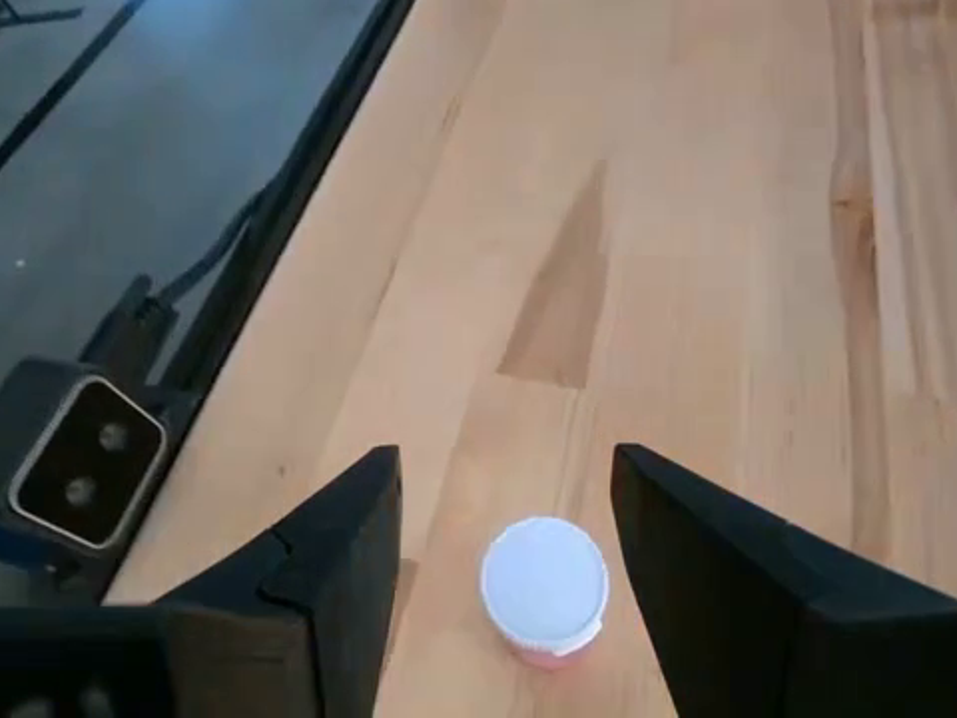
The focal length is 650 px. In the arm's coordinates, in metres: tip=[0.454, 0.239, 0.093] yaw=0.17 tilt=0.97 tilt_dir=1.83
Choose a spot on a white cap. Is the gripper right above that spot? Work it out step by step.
White cap: pixel (543, 585)
Going straight down, the gripper lands at: (527, 537)
Gap right in the image ≈ 0.002 m
Gap up in the image ≈ -0.010 m
Image right, in the arm's axes = (cos(yaw), sin(yaw)) = (cos(0.17), sin(0.17)) = (0.986, 0.169)
Image up, in the arm's axes = (-sin(yaw), cos(yaw)) = (-0.169, 0.986)
Move = gap right × image right + gap up × image up = 0.002 × (0.986, 0.169) + (-0.010) × (-0.169, 0.986) = (0.004, -0.010) m
Goal = tip + move = (0.454, 0.239) + (0.004, -0.010) = (0.458, 0.229) m
Length of the move = √(0.004² + (-0.010)²) = 0.011 m
Lined up (within 0.02 m)? 0.011 < 0.02, so yes
